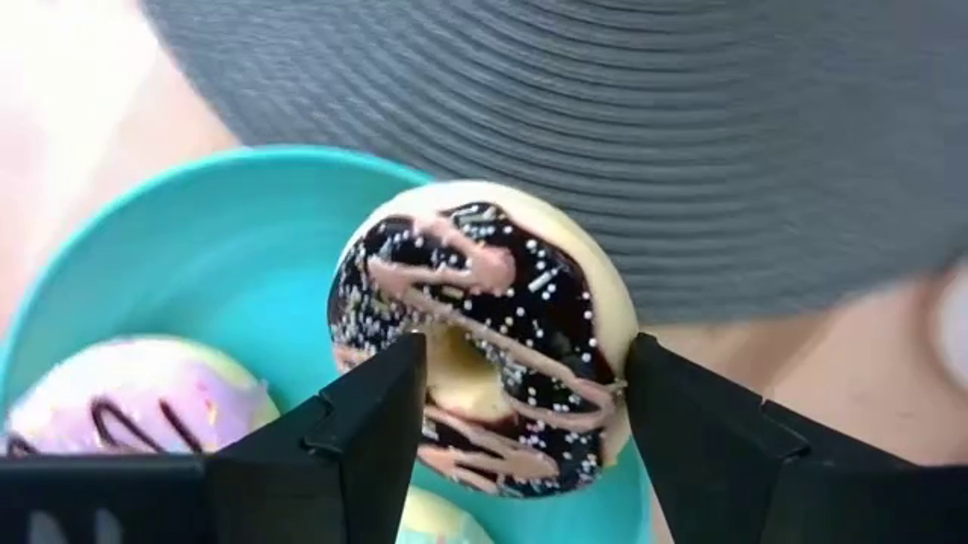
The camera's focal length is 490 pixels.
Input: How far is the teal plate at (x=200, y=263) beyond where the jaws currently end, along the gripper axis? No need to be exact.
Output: 5 cm along the approach axis.
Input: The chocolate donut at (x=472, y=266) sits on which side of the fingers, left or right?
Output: Looks like left.
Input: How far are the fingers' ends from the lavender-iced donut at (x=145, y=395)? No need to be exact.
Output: 10 cm away.
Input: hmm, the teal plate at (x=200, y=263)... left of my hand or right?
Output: Left, I think.
